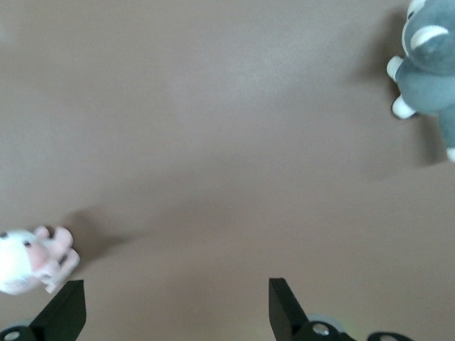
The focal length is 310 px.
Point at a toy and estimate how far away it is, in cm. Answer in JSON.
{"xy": [26, 260], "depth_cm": 56.2}
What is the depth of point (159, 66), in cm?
61.2
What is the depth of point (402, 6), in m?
0.547
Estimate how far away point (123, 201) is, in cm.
67.3
